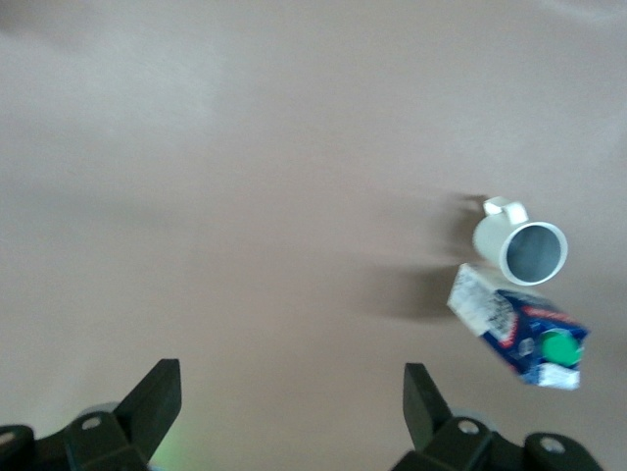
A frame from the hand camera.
Query: Quick sanity check: the point at [586, 216] more than 100 cm out from the camera?
Result: no
Query: Any cup in view?
Result: yes
